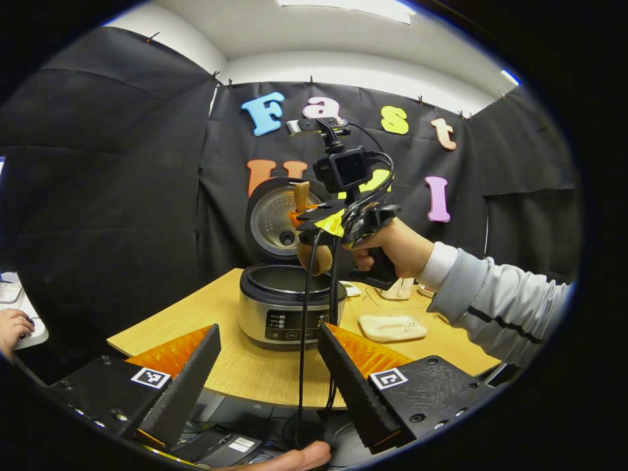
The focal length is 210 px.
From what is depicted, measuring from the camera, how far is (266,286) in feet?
1.18

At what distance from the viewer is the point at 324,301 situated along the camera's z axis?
0.35m

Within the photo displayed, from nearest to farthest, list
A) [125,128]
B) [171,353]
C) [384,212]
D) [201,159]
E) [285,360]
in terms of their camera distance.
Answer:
[171,353] < [384,212] < [285,360] < [125,128] < [201,159]

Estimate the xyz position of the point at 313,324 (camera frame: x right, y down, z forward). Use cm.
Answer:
(0.5, 17.8, 34.2)

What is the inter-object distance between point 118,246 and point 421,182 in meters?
1.51

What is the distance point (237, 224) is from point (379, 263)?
34.14 inches

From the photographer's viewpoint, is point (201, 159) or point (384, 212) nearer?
point (384, 212)

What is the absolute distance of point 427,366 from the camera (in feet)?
0.23

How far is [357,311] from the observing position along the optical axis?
0.61 metres

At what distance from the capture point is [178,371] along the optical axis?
0.212ft

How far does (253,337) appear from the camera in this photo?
337mm

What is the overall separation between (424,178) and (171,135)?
4.406 feet

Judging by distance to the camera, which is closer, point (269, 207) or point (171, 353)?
point (171, 353)

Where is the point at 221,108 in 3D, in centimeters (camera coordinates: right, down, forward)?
(-51.5, -88.9, 95.2)

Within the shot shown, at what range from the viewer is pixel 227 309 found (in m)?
0.50

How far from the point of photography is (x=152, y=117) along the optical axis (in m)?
0.57

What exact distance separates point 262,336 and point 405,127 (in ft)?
4.41

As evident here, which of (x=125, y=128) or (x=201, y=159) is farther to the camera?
(x=201, y=159)

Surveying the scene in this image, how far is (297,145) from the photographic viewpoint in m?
1.02

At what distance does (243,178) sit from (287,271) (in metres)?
0.73

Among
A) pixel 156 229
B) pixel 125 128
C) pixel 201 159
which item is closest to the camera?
pixel 125 128

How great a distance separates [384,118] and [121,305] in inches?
68.04

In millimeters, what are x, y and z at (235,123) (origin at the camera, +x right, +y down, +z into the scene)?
(-419, -740, 985)
